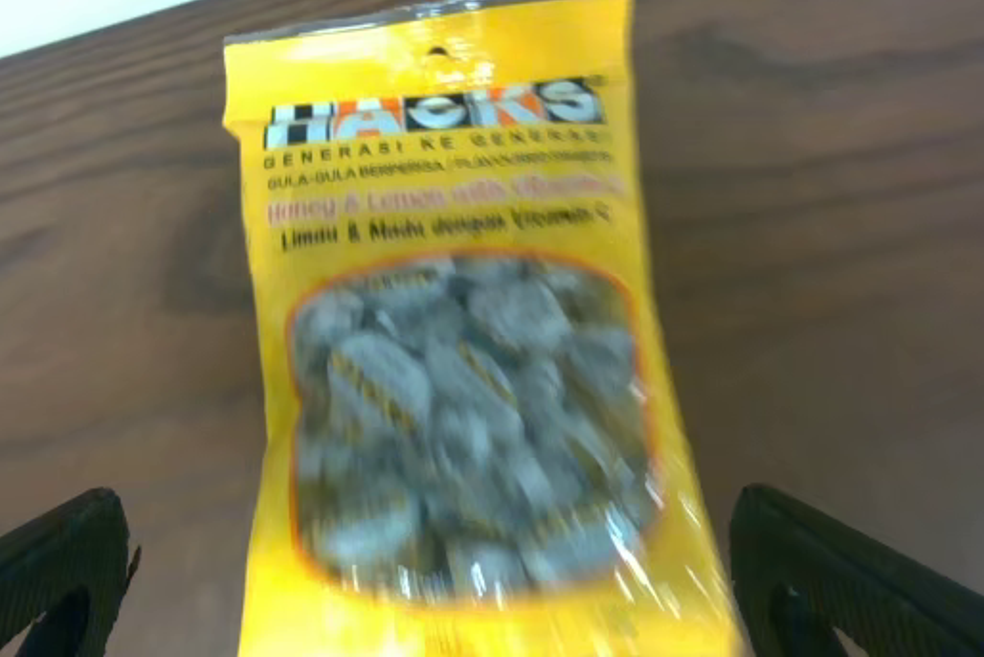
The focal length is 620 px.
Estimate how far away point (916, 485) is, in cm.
15.7
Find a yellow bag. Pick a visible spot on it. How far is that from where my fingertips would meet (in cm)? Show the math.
Where the fingertips would meet: at (418, 537), depth ~ 9.5 cm
Yellow bag: at (454, 332), depth ~ 14.3 cm
Ahead = object depth - fingertip depth = 14.3 - 9.5 = 4.8 cm
Right of the fingertips ~ 0.8 cm
Down from the fingertips ~ -3.0 cm
Distance = sqrt(ahead**2 + right**2 + down**2) = sqrt(4.8**2 + 0.8**2 + (-3.0)**2) = 5.7 cm
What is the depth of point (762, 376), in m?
0.166
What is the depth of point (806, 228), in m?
0.176
